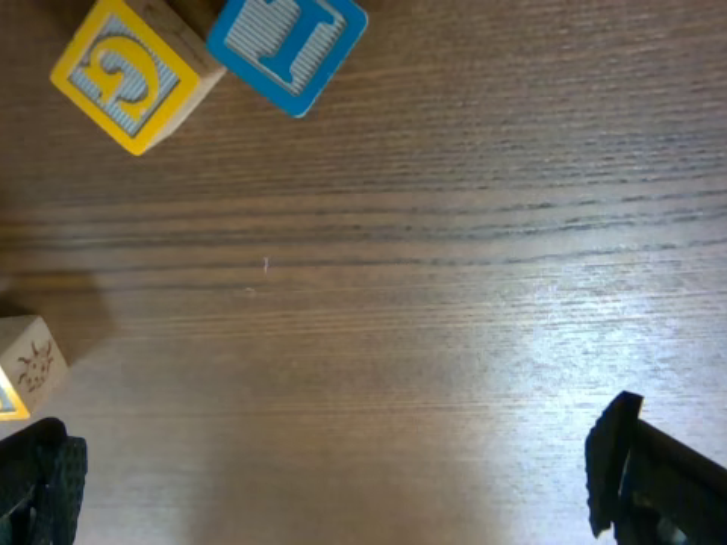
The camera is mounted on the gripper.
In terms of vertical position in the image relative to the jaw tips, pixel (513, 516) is further down.
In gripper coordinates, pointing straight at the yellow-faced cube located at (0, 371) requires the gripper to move down.
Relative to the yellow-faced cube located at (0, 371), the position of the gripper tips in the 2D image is lower.
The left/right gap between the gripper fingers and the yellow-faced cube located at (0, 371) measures 11.8 cm left.
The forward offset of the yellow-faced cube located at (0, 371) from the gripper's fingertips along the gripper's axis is 7.9 cm.
